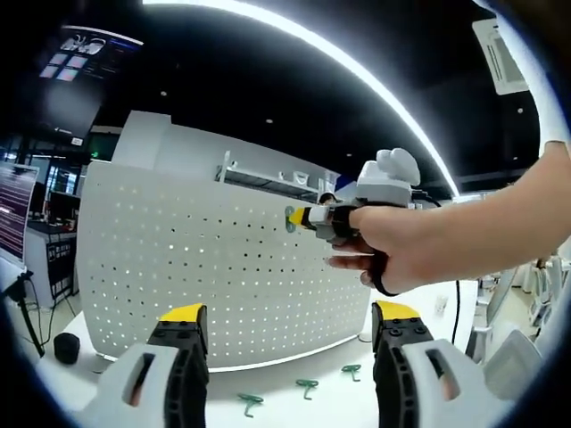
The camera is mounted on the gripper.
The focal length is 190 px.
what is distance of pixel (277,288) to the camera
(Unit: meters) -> I'd estimate 0.347 m.
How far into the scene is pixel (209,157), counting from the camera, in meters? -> It's about 2.635 m away.
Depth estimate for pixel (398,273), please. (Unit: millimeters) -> It's 145 mm away.
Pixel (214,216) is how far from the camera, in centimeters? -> 29.3 cm.
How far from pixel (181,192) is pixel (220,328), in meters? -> roughly 0.248 m
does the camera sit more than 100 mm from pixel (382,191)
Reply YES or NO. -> YES
